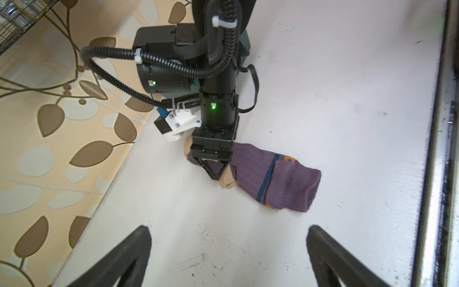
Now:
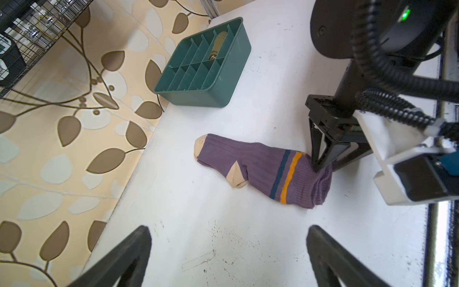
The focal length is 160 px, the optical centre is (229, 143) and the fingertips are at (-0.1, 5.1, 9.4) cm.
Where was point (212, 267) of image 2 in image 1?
[201, 271]
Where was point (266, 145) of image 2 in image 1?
[257, 147]
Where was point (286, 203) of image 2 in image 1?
[273, 207]
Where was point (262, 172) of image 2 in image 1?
[250, 174]
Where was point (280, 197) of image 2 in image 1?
[266, 200]
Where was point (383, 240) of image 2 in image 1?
[373, 253]
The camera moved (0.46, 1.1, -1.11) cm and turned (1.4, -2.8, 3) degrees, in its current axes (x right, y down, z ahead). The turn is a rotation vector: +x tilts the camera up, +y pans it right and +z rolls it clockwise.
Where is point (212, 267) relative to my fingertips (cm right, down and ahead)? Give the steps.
Match in image 1: (201, 271)
Lens distortion: small
With the camera's turn undone = (201, 271) rotated by (-1.4, 2.8, -3) degrees = (215, 278)
Shift in y = 278 - 267 = 11 px
Pixels from centre = 278 - 143 = 135 px
Depth = (focal length * move down - pixels from centre * move ahead) / shift = (160 * 1.1 - 135 * (-1.11)) / 11 = (176 - (-149.85)) / 11 = 325.85 / 11 = 29.6 cm
Right of the camera ≈ -3.1 cm
Down from the camera ≈ 21.4 cm
Offset = (right, down, depth) - fingertips = (-3.1, 21.4, 29.6) - (-0.1, 5.1, 9.4) = (-3.0, 16.3, 20.2) cm
Between the fingers? no
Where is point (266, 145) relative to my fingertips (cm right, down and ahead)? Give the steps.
Match in image 1: (257, 147)
Lens distortion: small
With the camera's turn undone = (257, 147) rotated by (-1.4, 2.8, -3) degrees = (265, 149)
Shift in y = 149 - 145 = 4 px, too small to triangulate
Estimated depth ≈ 33.0 cm
Right of the camera = (x - centre x) * depth / focal length = (266 - 229) * 33.0 / 160 = 7.6 cm
Down from the camera = (y - centre y) * depth / focal length = (145 - 143) * 33.0 / 160 = 0.4 cm
Offset = (right, down, depth) - fingertips = (7.6, 0.4, 33.0) - (-0.1, 5.1, 9.4) = (7.7, -4.7, 23.6) cm
Between the fingers? no
